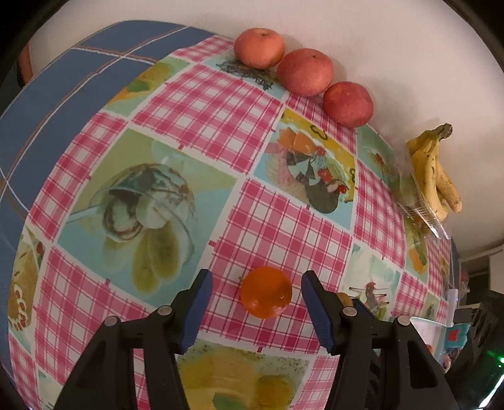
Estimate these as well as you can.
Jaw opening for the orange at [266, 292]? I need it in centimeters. around 3.5 cm
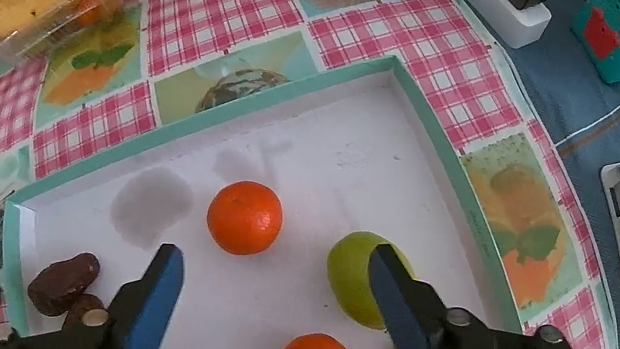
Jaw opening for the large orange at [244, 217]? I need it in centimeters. around 3.9 cm
